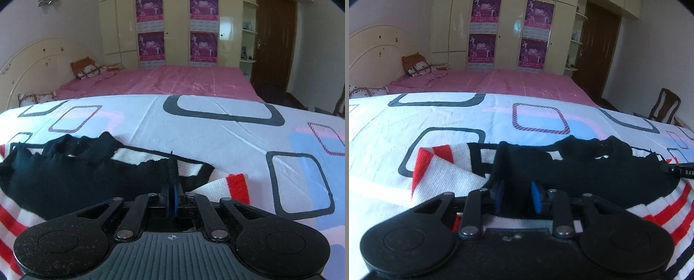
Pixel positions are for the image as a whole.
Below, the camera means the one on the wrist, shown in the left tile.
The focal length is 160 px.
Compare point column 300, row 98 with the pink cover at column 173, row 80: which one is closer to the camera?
the pink cover at column 173, row 80

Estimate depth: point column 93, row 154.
20.0cm

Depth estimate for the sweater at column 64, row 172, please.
17.7cm

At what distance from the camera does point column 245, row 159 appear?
20.0cm

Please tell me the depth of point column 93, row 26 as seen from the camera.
157.8cm

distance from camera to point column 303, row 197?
14.2cm

